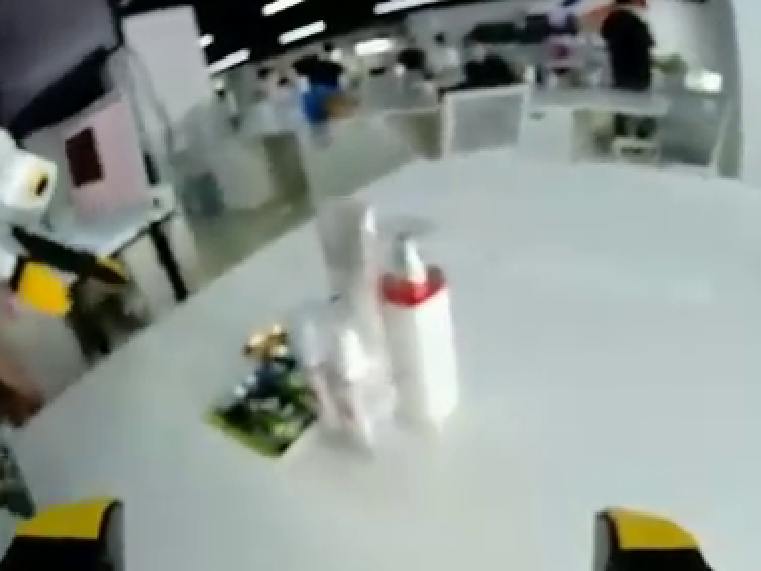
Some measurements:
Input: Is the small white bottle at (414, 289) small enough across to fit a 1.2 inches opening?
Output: No.
